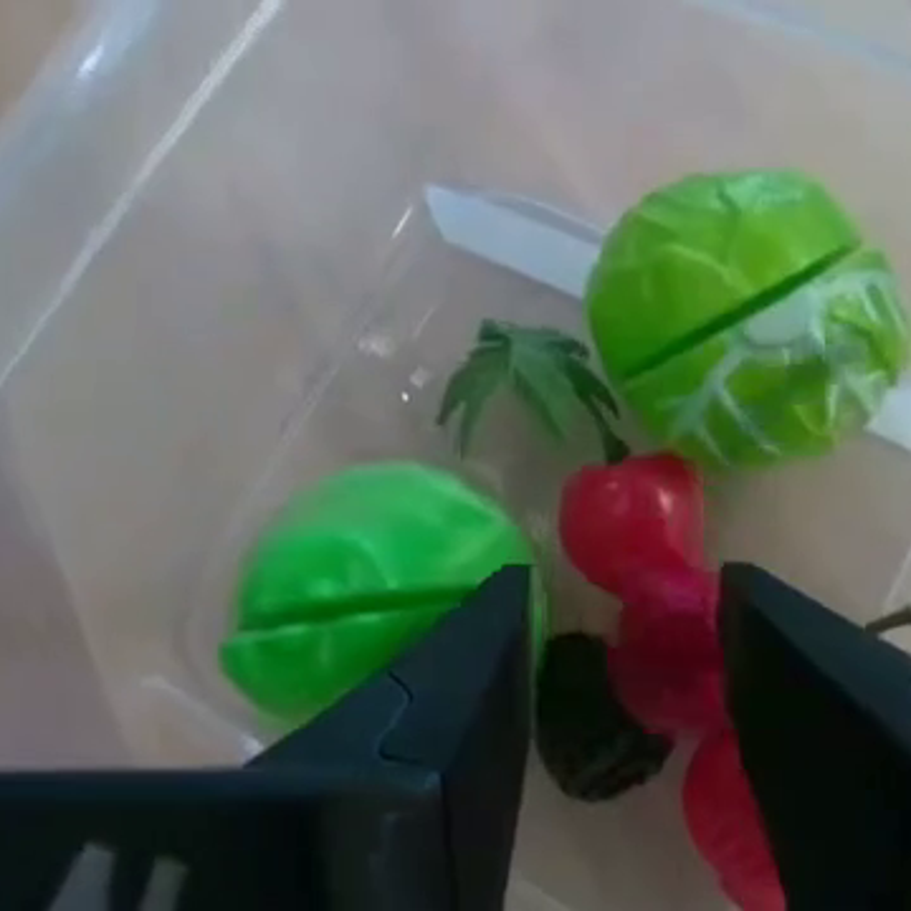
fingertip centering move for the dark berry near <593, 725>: 0.00m left and 0.03m down.
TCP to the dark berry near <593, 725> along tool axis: 0.01m.
